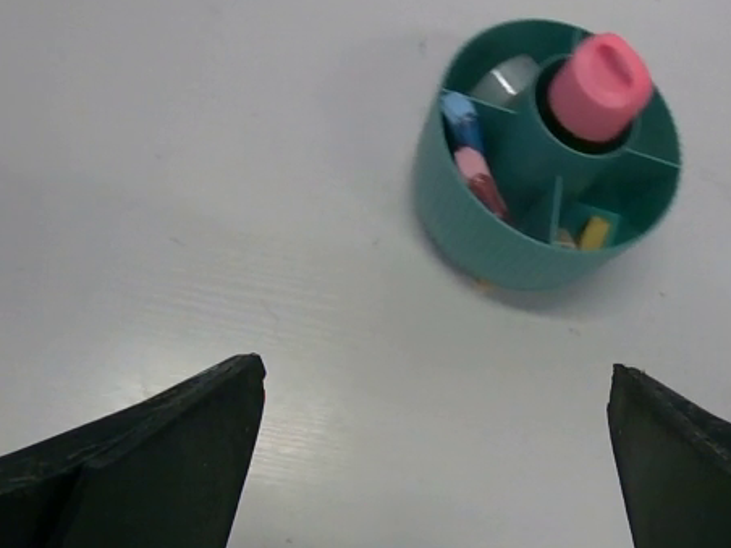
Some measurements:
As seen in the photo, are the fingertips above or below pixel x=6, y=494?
above

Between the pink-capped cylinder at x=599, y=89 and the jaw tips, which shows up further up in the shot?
the pink-capped cylinder at x=599, y=89

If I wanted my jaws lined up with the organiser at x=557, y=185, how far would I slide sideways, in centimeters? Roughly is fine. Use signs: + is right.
6

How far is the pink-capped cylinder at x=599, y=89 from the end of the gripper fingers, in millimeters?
202

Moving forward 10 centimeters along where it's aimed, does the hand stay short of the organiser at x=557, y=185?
yes

